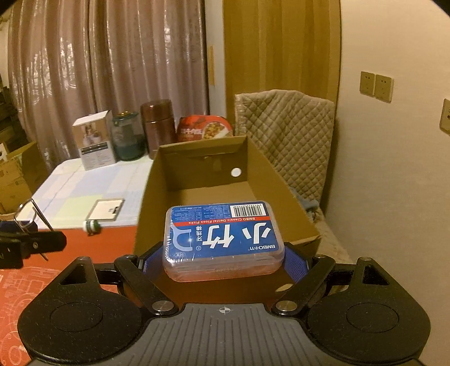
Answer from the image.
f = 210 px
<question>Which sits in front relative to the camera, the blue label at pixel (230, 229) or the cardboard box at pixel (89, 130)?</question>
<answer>The blue label.</answer>
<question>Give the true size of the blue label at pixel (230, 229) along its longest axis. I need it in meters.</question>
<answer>0.067 m.</answer>
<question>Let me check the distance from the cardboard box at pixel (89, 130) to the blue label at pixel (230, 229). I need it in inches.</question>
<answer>27.3 in.</answer>
